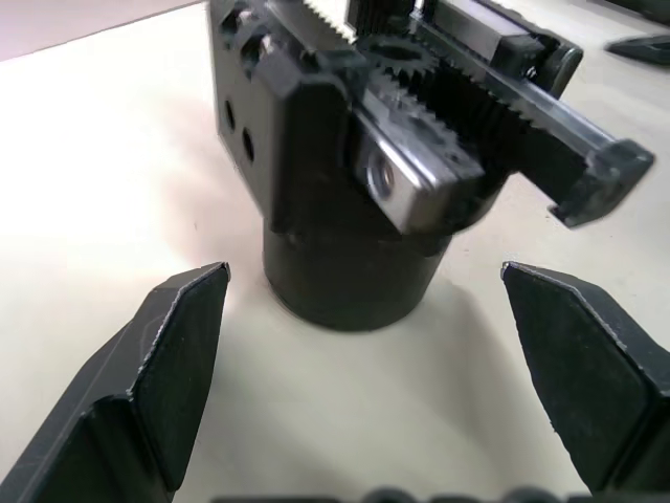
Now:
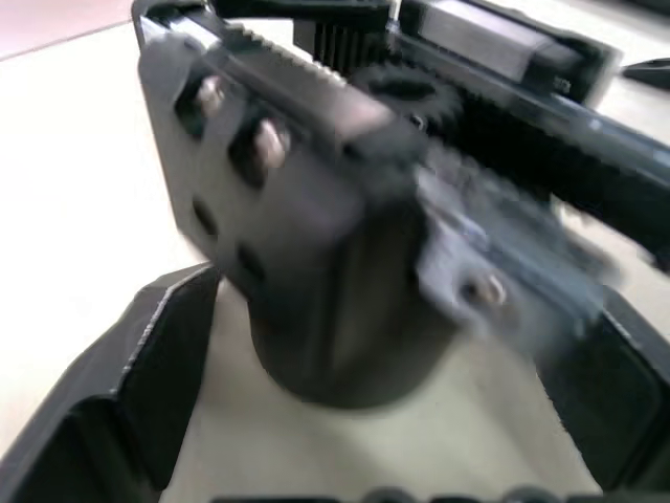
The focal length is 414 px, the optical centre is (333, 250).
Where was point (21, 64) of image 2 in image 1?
[136, 32]
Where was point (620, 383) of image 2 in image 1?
on the gripper
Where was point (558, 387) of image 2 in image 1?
on the gripper
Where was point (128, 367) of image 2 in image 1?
on the gripper
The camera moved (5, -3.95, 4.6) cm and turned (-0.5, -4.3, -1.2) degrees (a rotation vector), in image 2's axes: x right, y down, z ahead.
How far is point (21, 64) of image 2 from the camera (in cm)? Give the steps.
In image 1: (136, 32)
Lens distortion: small
Corrected for the turn = (136, 32) rotated by (0.5, 4.3, 1.2) degrees = (177, 31)
Shift in x = 177 − 21 = 156 px
Pixels from centre = 177 − 333 = -156 px
Depth = (focal length × move right − pixels from centre × move ahead) ÷ shift = (414 × 5 − (-156) × 4.6) ÷ 156 = (2070 − (-717.6)) ÷ 156 = 2787.6 ÷ 156 = 17.9 cm
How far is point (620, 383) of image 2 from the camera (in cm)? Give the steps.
In image 1: it moves with the camera, so can't triangulate
Depth ≈ 6.4 cm
